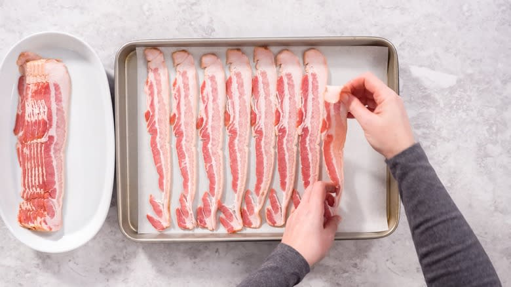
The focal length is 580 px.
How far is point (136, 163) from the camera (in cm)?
96.5
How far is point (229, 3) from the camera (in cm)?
97.9
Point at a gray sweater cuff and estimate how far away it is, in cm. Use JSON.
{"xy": [407, 156], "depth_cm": 80.1}
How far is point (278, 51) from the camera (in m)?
0.96
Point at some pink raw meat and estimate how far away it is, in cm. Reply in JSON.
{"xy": [238, 133], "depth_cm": 95.6}
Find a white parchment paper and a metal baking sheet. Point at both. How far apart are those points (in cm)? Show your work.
White parchment paper: at (356, 148), depth ≈ 95.5 cm
Metal baking sheet: at (133, 135), depth ≈ 96.1 cm
Gap in the image plane ≈ 36.7 cm
Depth gap = 96.1 - 95.5 = 0.6 cm
Straight-line distance = √(gap in the image plane² + depth gap²) = √(36.7² + 0.6²) = 36.7 cm
